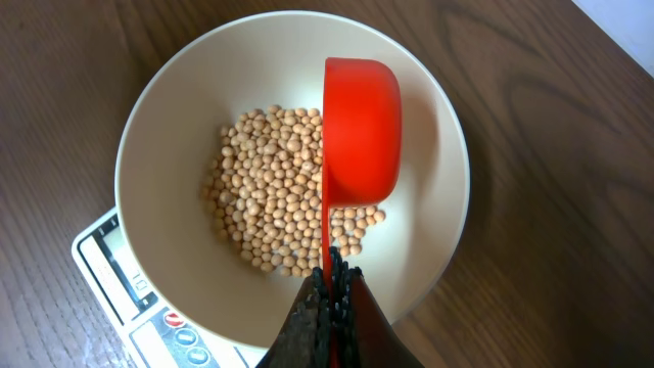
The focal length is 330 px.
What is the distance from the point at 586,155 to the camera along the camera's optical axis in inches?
10.68

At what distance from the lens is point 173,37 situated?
0.917 feet

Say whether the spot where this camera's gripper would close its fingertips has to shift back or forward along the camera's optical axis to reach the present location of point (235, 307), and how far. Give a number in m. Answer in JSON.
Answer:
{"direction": "forward", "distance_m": 0.072}

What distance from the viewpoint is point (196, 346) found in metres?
0.218

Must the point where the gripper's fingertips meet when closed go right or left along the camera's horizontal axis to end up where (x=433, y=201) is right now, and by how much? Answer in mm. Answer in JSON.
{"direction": "right", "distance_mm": 59}

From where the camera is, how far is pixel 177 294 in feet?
0.496

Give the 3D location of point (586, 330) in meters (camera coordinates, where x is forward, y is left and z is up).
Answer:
(0.243, -0.194, -0.110)

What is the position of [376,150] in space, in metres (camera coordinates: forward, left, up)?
(0.114, -0.018, 0.011)

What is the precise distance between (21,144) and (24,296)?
116 mm

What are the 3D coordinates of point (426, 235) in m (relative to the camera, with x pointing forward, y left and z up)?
(0.172, -0.053, -0.028)

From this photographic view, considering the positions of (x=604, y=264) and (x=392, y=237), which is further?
(x=604, y=264)

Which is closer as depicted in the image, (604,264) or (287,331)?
(287,331)

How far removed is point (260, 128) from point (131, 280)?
13.8cm

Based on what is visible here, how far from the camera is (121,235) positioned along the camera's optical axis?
0.231 meters

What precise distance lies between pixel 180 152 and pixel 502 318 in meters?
0.249

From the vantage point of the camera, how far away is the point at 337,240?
0.691 feet

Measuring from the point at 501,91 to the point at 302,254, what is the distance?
8.56 inches

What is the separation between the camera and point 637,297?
24.9 cm

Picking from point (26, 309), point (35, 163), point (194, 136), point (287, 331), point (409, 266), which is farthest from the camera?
point (35, 163)

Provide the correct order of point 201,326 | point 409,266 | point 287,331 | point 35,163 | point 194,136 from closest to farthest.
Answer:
point 287,331, point 201,326, point 409,266, point 194,136, point 35,163

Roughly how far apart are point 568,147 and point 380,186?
241mm

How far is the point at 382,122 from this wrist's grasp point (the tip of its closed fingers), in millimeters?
62

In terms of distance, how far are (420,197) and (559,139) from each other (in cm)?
16.9

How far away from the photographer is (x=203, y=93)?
0.189m

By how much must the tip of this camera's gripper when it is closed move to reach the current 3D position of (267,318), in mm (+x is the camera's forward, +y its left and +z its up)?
(71, 28, -34)

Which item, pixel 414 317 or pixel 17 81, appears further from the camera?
pixel 17 81

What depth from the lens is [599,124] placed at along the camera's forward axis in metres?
0.277
